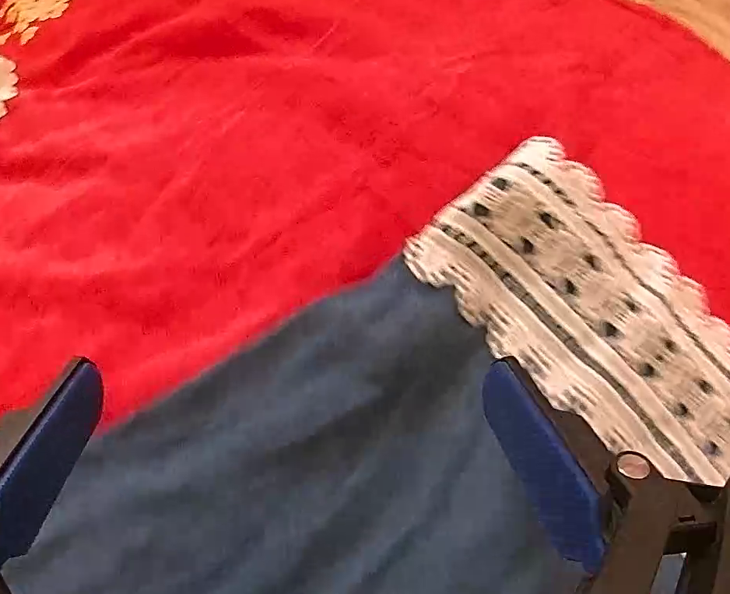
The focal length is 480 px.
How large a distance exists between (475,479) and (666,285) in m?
0.087

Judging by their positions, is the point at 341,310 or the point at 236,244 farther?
the point at 236,244

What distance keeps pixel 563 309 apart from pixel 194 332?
120 mm

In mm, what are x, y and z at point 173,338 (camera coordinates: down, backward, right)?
(15, -155, -65)

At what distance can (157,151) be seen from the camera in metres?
0.195

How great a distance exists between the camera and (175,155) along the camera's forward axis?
0.193m

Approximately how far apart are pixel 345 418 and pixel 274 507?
0.032 meters

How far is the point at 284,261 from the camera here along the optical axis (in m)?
0.168

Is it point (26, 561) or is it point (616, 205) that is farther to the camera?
point (616, 205)

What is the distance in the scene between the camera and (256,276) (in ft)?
0.544

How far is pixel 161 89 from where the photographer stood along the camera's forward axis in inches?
8.45

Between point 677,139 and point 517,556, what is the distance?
0.185 meters

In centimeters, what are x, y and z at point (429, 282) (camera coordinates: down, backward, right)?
(-0.4, -14.6, 2.0)

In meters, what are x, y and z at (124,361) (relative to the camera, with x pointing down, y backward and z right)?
(0.024, -0.149, -0.081)

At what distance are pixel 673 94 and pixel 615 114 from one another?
0.049 metres

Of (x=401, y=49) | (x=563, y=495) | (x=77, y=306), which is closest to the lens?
(x=563, y=495)

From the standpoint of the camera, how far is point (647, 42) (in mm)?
215

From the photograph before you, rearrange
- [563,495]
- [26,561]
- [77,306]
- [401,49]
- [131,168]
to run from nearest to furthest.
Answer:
[563,495], [26,561], [77,306], [131,168], [401,49]

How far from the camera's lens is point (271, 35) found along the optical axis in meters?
0.225

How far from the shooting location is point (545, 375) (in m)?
0.136

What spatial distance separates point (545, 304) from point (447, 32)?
0.154m

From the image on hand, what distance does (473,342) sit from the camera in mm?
143

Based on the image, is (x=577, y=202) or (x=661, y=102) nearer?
(x=577, y=202)
